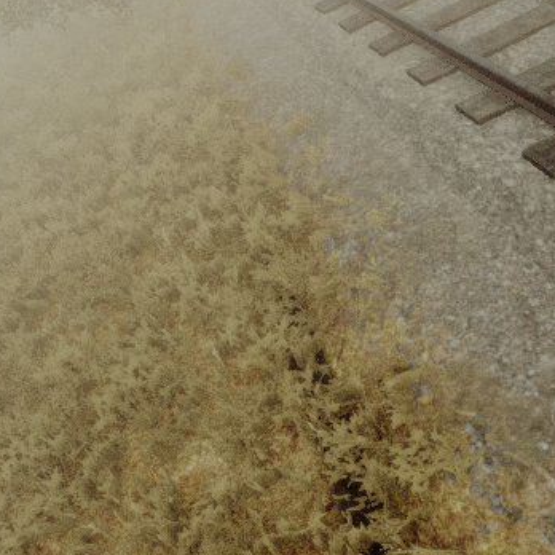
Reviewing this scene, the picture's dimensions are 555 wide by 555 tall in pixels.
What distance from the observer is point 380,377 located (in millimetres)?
4042

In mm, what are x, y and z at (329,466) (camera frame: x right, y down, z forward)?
(355, 1247, 3662)

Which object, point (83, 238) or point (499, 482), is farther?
point (83, 238)

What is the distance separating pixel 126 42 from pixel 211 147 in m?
5.82

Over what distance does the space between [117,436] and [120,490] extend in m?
0.40

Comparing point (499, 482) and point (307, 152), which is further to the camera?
point (307, 152)

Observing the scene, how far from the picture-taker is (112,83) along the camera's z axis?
860 cm

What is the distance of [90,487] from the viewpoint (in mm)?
4468

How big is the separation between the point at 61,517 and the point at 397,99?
4.95 meters

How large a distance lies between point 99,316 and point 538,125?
4.77 metres

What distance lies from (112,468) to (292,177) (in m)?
3.29

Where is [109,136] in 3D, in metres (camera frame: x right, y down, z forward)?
(-2.60, -2.22, 7.73)

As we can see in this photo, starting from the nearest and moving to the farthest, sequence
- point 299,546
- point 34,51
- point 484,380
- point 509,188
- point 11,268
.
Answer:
1. point 484,380
2. point 299,546
3. point 509,188
4. point 11,268
5. point 34,51

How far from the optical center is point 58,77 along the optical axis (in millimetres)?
10874

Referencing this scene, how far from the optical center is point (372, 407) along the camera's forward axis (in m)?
3.76

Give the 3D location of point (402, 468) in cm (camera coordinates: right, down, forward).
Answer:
(77, 113, 328)

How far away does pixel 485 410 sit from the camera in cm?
334

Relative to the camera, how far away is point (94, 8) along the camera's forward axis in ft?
34.5

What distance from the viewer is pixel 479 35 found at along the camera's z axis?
18.1ft

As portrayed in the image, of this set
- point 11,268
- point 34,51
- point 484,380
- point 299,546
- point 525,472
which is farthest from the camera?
point 34,51

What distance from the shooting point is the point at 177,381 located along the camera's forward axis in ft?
14.8

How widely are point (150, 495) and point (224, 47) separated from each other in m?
7.10

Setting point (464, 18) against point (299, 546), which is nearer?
point (299, 546)
